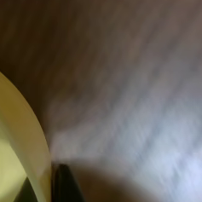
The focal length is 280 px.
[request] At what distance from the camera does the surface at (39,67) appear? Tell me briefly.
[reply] The camera is 4.1 inches from the surface at (39,67).
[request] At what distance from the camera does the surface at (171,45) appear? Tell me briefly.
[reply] The camera is 4.1 inches from the surface at (171,45).
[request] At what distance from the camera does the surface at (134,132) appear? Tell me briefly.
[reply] The camera is 4.6 inches from the surface at (134,132).
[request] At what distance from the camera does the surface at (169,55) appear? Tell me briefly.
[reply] The camera is 4.2 inches from the surface at (169,55).
